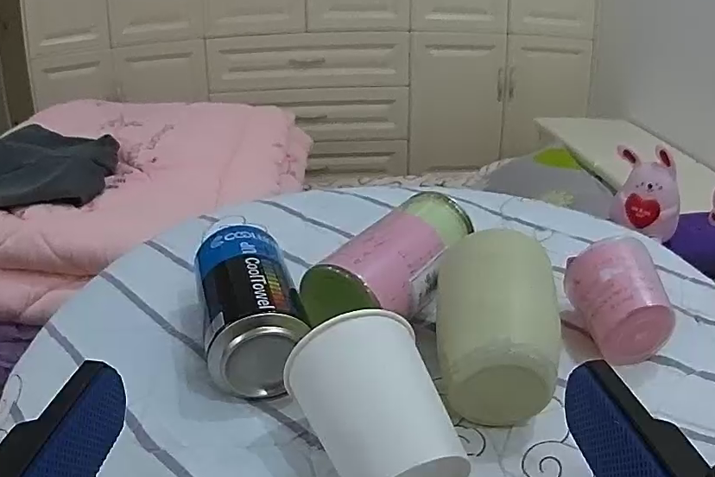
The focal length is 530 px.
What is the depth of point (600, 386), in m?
0.09
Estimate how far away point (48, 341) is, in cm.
33.6
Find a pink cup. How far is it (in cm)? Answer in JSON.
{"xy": [619, 302], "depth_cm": 29.4}
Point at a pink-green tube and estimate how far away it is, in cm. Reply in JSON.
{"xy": [384, 252], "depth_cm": 33.0}
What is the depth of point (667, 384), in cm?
27.9
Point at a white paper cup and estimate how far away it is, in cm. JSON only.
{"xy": [376, 412], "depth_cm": 21.6}
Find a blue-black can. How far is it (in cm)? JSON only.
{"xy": [248, 308], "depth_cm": 28.2}
